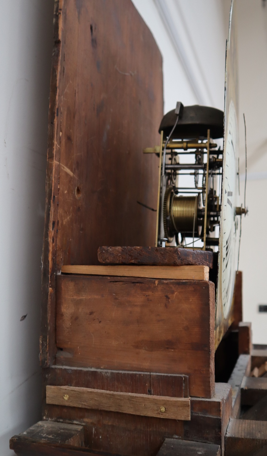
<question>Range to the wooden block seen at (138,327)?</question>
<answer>about 72.7 centimetres</answer>
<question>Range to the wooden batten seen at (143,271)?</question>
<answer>about 73.6 centimetres</answer>
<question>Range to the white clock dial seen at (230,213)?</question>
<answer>about 88.7 centimetres</answer>
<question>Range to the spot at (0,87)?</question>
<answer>about 76.9 centimetres</answer>
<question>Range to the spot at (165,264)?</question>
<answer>about 72.1 centimetres</answer>
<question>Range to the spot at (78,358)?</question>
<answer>about 75.2 centimetres</answer>
